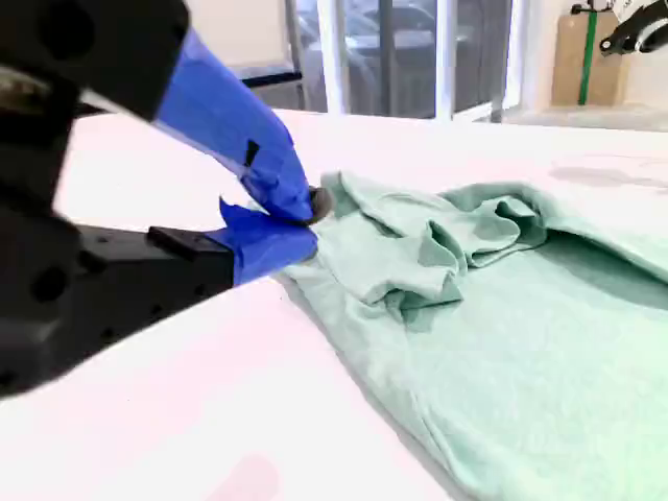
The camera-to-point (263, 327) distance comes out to 18 cm.
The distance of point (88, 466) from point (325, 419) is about 7 cm.
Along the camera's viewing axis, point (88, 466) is 13 cm out.
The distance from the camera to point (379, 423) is 13 cm.
